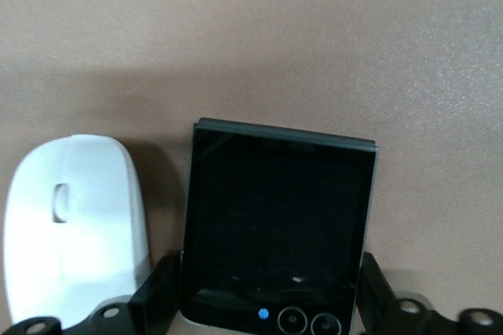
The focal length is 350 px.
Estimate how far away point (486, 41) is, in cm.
13.8
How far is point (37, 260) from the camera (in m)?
0.133
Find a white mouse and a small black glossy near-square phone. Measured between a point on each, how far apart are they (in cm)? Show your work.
White mouse: pixel (77, 245), depth ≈ 13.3 cm
Small black glossy near-square phone: pixel (277, 204), depth ≈ 13.1 cm
Offset in the image plane ≈ 7.9 cm
Depth offset = 13.3 - 13.1 = 0.2 cm
Straight-line distance = √(offset in the image plane² + depth offset²) = √(7.9² + 0.2²) = 7.9 cm
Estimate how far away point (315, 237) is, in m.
0.131
